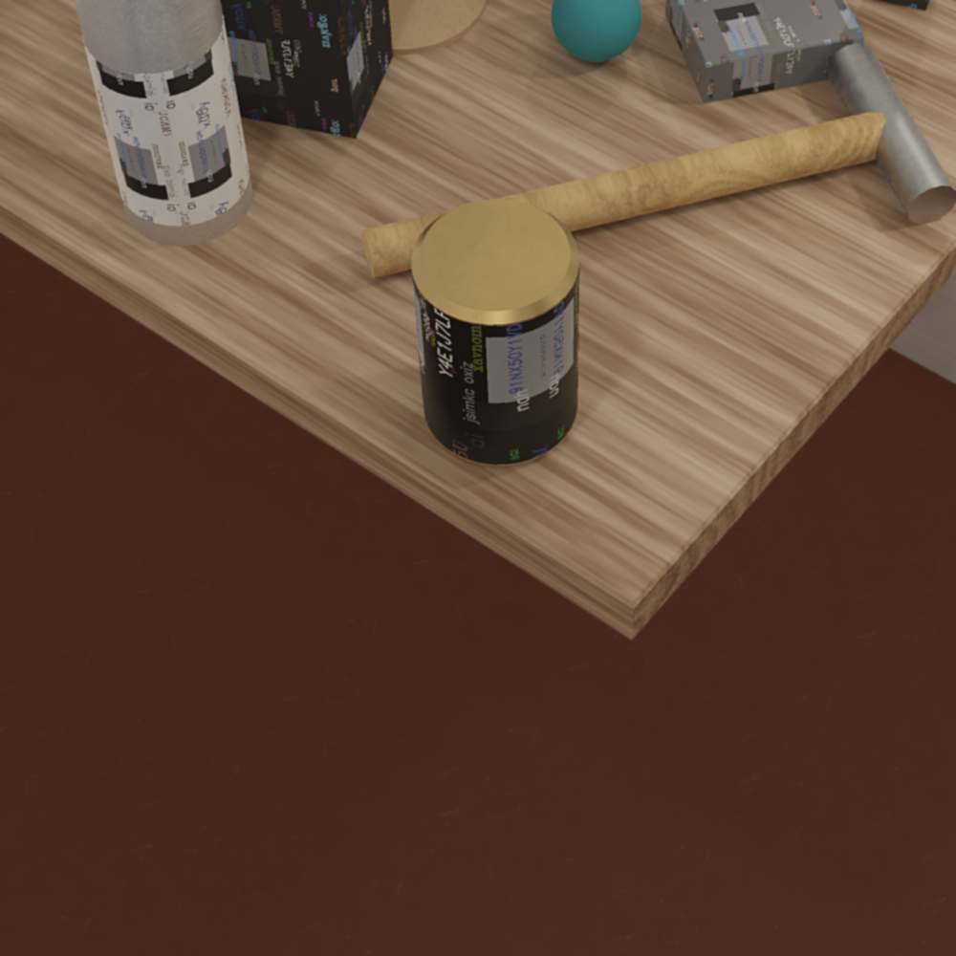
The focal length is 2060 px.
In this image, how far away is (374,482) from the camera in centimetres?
205.5

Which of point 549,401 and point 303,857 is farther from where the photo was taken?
point 303,857

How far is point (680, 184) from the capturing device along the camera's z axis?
3.440 feet

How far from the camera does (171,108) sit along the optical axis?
98.7cm

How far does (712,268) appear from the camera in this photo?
1.042 metres

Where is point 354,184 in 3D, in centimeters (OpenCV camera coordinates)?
(-6.5, -15.5, 108.5)

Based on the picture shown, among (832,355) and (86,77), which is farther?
(86,77)

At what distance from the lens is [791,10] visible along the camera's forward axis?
3.652 ft

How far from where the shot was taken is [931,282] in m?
1.047

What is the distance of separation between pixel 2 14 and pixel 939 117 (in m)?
0.526

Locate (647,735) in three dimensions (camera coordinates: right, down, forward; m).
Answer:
(0.154, 0.234, 1.876)

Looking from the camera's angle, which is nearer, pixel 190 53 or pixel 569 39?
pixel 190 53

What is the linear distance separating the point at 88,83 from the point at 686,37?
0.329 metres

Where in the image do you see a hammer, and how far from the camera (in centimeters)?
(738, 167), 105.3 centimeters

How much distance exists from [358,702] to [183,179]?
95.1cm

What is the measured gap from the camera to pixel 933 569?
1.973 m

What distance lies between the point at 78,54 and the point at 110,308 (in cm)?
106.6

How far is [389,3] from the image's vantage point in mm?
1162
